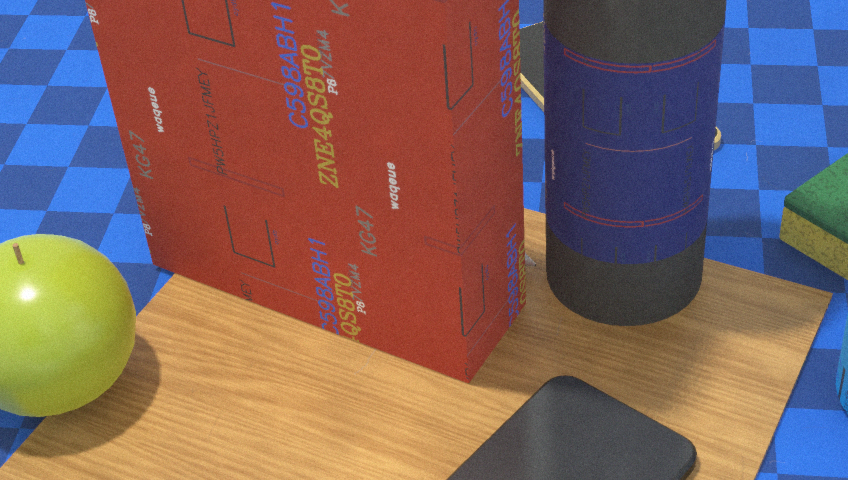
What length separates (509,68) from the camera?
0.59m

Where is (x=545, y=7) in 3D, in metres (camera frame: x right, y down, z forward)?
(0.051, -0.097, 0.601)

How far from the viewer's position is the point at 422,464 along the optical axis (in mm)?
627

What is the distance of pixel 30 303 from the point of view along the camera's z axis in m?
0.61

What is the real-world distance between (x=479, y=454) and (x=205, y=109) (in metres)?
0.19

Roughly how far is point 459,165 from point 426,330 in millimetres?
102

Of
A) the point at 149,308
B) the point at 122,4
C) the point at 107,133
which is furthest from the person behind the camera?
the point at 107,133

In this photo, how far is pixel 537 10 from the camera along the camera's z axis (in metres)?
0.89

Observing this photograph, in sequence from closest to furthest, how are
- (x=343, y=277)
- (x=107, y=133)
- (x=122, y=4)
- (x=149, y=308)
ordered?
(x=122, y=4) → (x=343, y=277) → (x=149, y=308) → (x=107, y=133)

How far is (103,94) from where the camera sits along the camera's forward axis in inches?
33.65

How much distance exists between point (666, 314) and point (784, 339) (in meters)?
0.06

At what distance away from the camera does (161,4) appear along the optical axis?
605mm

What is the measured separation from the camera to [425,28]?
53.6cm

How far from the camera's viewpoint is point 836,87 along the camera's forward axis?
81.4cm

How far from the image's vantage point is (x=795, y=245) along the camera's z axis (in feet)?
2.34

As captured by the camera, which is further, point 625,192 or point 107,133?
point 107,133

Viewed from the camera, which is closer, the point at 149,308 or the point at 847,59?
the point at 149,308

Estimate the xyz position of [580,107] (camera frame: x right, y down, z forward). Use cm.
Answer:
(6.6, -5.6, 60.7)

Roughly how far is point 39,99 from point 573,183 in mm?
370

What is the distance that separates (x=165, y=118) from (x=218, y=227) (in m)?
0.06

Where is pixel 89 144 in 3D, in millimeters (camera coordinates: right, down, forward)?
(-190, -54, 819)

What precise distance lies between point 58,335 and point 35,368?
17mm

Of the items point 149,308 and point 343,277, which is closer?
point 343,277
